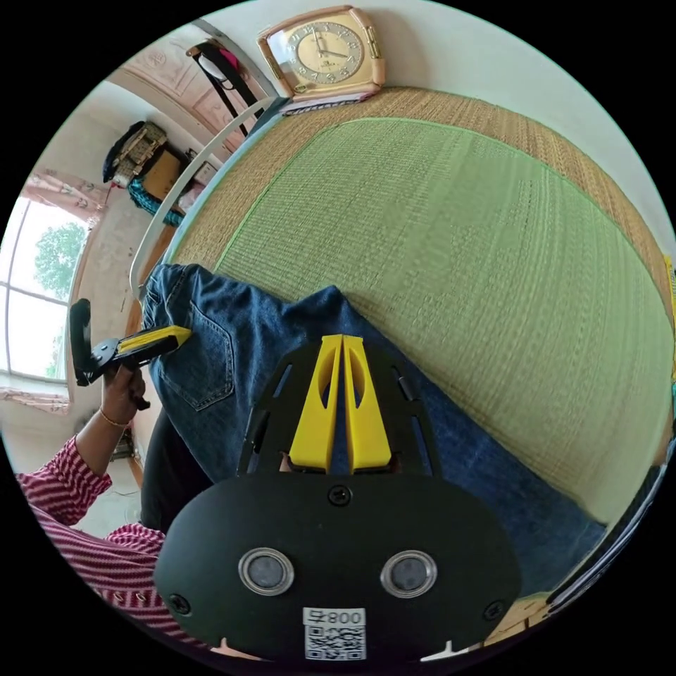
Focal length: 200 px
whether point <441, 427> is farther from the viewer than point <342, 310>
Reply YES or NO. Answer: NO
I'd like the distance from the camera to point <443, 398>. Round it. Answer: About 0.20 m from the camera.
Point <262, 284> and point <496, 460>: which is further from the camera? Answer: Point <262, 284>, I'd say.
Point <363, 314> — depth? Round it. Answer: I'd say 0.24 m.
Tell me if point <452, 412> is beyond 0.29 m from the camera. Reply YES or NO. Answer: NO
